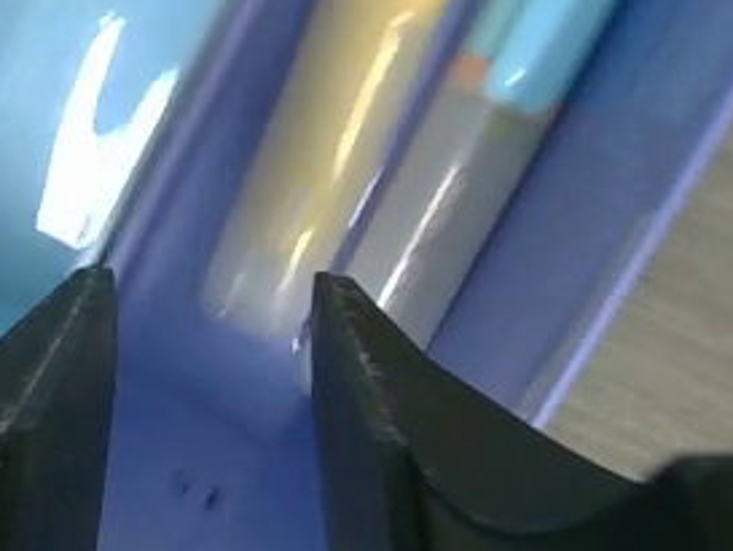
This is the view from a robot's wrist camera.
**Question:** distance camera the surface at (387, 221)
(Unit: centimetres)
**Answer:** 22.4 centimetres

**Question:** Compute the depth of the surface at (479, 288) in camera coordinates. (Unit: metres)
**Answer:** 0.223 metres

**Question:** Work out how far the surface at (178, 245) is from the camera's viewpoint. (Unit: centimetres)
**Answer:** 23.0 centimetres

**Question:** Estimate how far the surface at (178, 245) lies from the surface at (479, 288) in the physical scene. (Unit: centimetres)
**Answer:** 6.5 centimetres

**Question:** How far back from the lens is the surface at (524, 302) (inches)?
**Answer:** 7.9 inches

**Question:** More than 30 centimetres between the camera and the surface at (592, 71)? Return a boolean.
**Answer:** false

